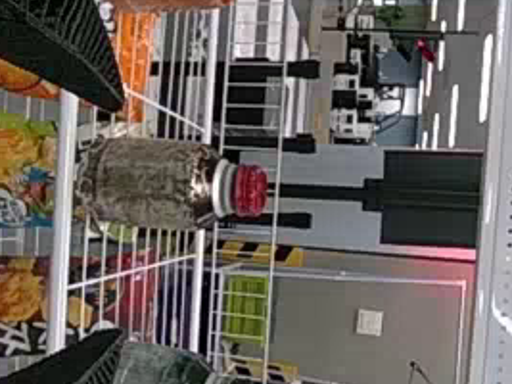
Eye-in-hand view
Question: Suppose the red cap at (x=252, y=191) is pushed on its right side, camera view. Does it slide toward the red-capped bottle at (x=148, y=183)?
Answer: Yes.

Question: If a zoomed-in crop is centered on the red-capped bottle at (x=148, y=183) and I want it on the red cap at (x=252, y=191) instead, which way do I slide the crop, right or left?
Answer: Right.

